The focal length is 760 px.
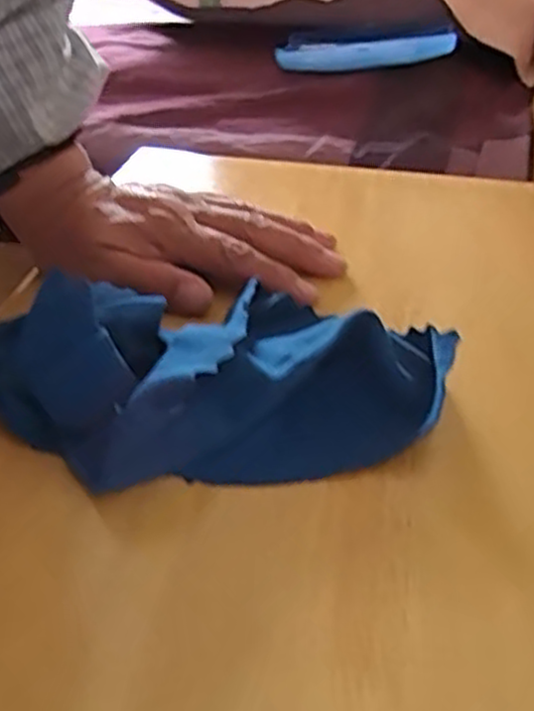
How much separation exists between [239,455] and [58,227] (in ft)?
0.547

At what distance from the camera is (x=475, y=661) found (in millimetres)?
235

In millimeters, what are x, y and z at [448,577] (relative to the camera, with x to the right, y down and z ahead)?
(60, 74, 257)

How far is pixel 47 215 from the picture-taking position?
15.14 inches

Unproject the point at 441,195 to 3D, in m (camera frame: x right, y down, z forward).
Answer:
(0.111, -0.102, 0.502)

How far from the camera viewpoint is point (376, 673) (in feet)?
0.742

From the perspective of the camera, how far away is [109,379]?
29.2 centimetres

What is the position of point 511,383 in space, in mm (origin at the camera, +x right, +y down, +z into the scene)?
(107, 13, 345)

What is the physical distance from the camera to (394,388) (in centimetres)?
31.6

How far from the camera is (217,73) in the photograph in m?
0.684

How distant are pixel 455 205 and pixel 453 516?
0.267 metres

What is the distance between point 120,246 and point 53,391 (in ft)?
0.358

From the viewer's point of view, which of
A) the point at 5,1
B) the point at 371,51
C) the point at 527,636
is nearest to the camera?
the point at 527,636

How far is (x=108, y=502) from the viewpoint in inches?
10.85

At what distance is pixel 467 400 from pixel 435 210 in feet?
0.618

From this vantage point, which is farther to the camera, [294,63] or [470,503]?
[294,63]

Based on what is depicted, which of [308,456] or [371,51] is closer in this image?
[308,456]

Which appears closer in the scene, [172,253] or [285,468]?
[285,468]

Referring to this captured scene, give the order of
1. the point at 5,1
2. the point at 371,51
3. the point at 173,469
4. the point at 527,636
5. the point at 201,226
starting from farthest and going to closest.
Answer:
the point at 371,51 → the point at 201,226 → the point at 5,1 → the point at 173,469 → the point at 527,636

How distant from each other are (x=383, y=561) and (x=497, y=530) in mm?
48

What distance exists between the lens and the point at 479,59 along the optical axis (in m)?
0.720

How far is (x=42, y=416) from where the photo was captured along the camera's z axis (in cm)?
29.4
